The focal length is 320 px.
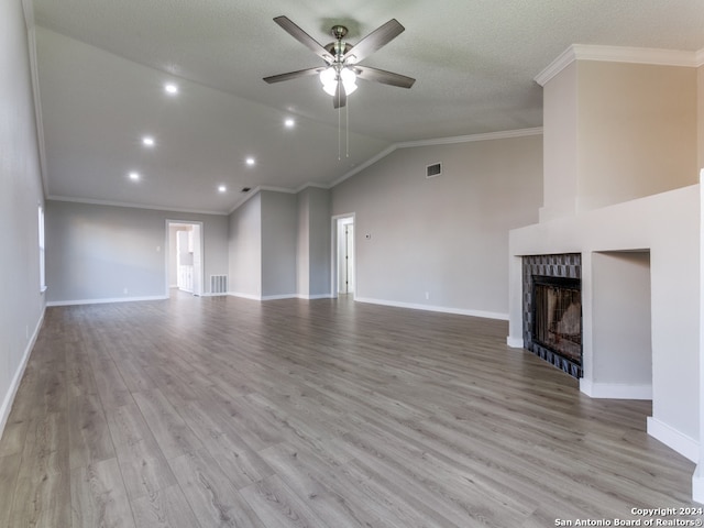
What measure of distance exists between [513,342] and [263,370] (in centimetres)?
274

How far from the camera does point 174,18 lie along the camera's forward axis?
289 cm

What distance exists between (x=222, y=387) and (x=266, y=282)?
5893mm

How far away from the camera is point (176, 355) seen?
11.2 ft

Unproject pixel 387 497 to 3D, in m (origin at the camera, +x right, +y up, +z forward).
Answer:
(0.15, -0.96, 1.33)

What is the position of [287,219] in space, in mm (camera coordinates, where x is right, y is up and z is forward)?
(-1716, 1188, 8656)

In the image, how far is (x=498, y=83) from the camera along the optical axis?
3734 millimetres

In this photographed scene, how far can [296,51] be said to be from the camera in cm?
331

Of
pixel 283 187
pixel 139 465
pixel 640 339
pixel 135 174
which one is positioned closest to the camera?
pixel 139 465

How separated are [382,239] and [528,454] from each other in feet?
19.0

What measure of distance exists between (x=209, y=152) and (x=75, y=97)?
6.87ft

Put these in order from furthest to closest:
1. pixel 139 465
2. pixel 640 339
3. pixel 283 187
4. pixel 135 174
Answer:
1. pixel 283 187
2. pixel 135 174
3. pixel 640 339
4. pixel 139 465

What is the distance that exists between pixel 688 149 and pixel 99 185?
376 inches

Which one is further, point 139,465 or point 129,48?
point 129,48

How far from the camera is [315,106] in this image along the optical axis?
15.5ft

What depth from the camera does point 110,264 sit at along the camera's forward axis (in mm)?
8023

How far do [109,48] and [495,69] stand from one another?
4123 millimetres

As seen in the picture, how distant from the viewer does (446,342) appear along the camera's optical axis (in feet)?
12.7

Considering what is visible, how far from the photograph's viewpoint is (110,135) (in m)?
5.18

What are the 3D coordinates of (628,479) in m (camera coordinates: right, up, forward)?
(1.23, -0.95, 1.44)

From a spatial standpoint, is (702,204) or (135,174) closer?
(702,204)

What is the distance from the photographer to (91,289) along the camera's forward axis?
7.82 m
